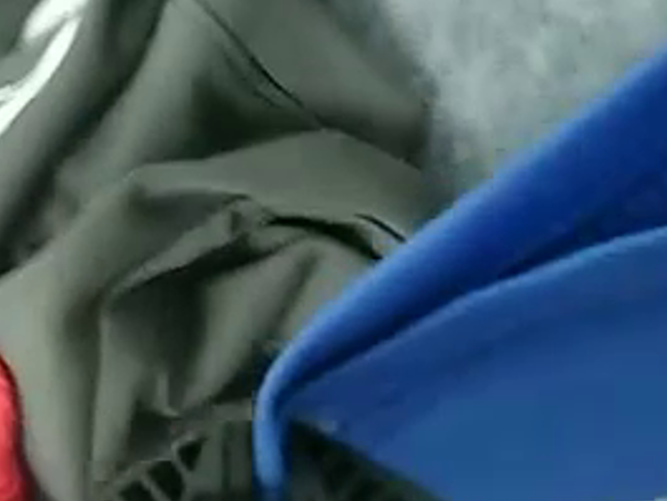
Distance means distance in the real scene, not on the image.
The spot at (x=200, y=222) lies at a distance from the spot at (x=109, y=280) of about 0.7 in.
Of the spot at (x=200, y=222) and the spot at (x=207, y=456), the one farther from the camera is the spot at (x=200, y=222).
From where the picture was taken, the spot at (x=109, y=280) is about 7.3 in away.
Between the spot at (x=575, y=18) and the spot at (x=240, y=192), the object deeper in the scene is the spot at (x=575, y=18).
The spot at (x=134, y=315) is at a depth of 7.3 in.
